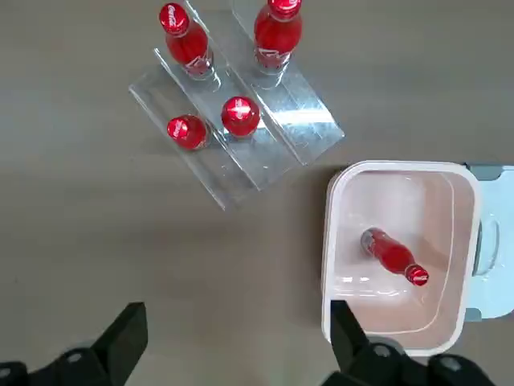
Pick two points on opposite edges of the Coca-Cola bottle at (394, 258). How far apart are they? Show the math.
Real size: about 5.2 cm
Edges: (387, 270), (403, 245)
Size in the image = sqrt((403 - 387)^2 + (270 - 245)^2) = 30 px
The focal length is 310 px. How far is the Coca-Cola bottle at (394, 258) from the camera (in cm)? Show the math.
Distance from the camera = focal length * real size / size in the image = 310 * 5.2 / 30 = 53.7 cm
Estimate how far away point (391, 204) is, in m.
0.617
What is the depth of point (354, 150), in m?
0.601
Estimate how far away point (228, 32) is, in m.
0.558
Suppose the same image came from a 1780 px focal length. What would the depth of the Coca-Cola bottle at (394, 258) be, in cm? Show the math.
Distance from the camera = focal length * real size / size in the image = 1780 * 5.2 / 30 = 308.5 cm
